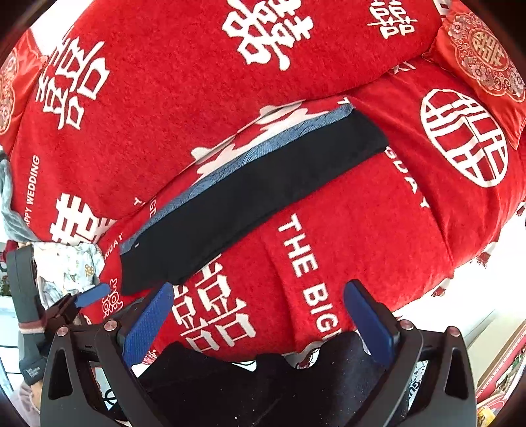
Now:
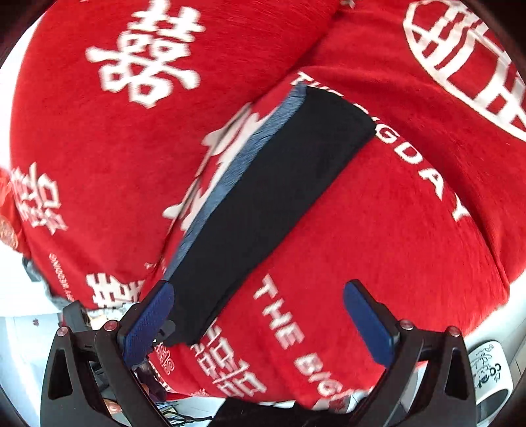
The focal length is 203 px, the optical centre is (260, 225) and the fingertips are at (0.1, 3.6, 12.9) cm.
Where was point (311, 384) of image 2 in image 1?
[312, 318]
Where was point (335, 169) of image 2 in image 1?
[357, 161]
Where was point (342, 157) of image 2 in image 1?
[364, 155]
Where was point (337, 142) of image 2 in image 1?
[364, 145]
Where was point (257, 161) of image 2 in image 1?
[304, 137]
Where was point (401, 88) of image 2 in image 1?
[406, 133]
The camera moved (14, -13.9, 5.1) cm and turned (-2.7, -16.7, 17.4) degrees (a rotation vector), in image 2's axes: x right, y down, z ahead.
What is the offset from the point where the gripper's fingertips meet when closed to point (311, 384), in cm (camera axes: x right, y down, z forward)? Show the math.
In image 1: (312, 318)
Lens distortion: too large to triangulate
Estimated depth ≈ 21.8 cm
Right of the camera ≈ 7.4 cm
Down from the camera ≈ 22.8 cm
From the fingertips = (right, down, depth) - fingertips = (7.4, 22.8, 21.8) - (0.1, 3.6, 12.9) = (7.3, 19.2, 8.9) cm
If I closed now, would that point be between the fingertips? no
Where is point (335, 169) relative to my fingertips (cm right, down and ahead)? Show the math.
In image 1: (357, 161)
Lens distortion: too large to triangulate
Estimated depth ≈ 19.1 cm
Right of the camera ≈ 7.7 cm
Down from the camera ≈ -5.7 cm
From the fingertips = (right, down, depth) - fingertips = (7.7, -5.7, 19.1) - (0.1, 3.6, 12.9) = (7.6, -9.3, 6.2) cm
If I closed now, would that point be between the fingertips? no
